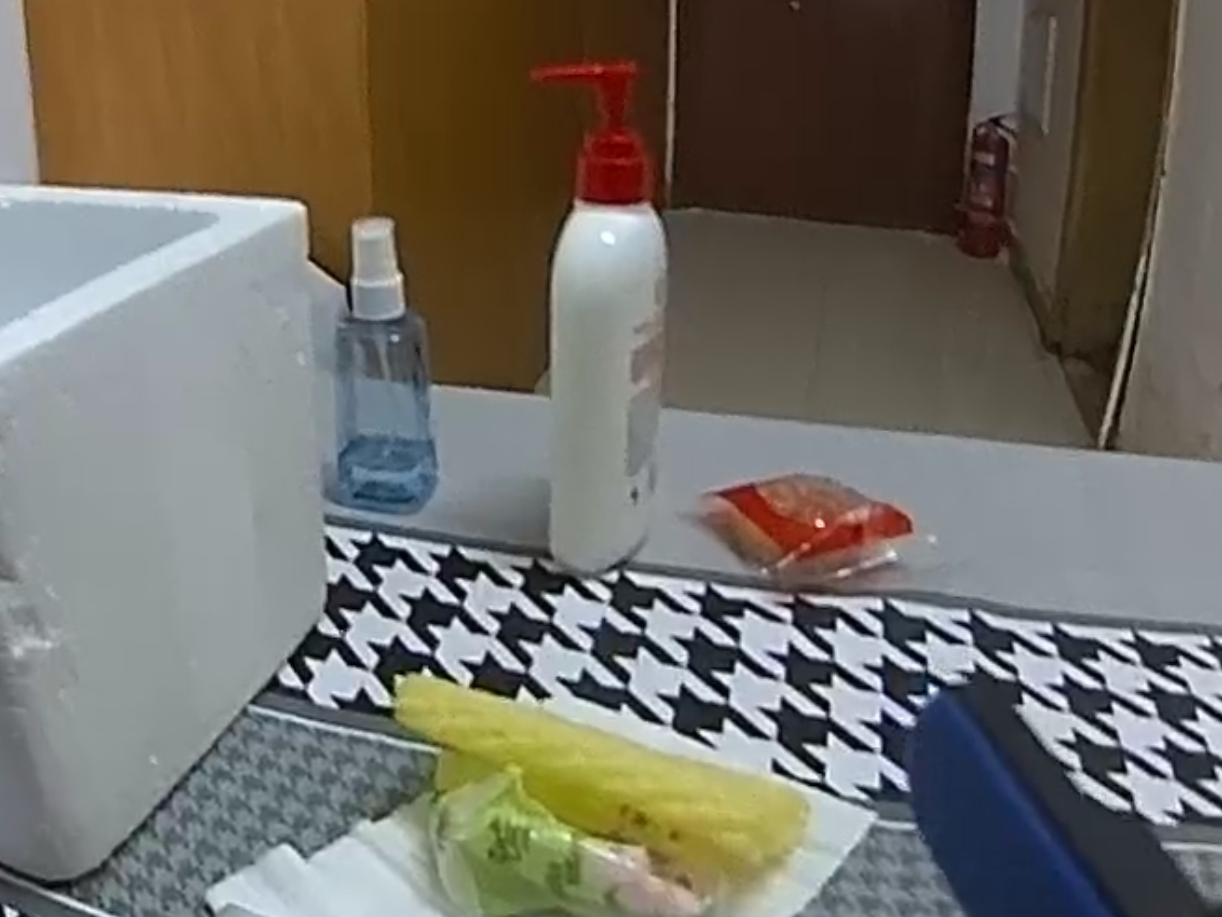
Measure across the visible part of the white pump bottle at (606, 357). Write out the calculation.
True span ≈ 20.0 cm
Opposite edges: (598, 59), (612, 566)
Span in the image = √((612 - 598)² + (566 - 59)²) = 507 px
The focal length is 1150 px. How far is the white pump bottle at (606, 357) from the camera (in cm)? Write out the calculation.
Distance from the camera = focal length × true span / span in the image = 1150 × 20.0 / 507 = 45.4 cm
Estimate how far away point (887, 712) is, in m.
0.365
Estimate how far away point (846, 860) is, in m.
0.301
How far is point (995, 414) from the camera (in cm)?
234.4
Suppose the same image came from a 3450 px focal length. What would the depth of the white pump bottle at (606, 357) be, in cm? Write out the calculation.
Distance from the camera = focal length × true span / span in the image = 3450 × 20.0 / 507 = 136.1 cm
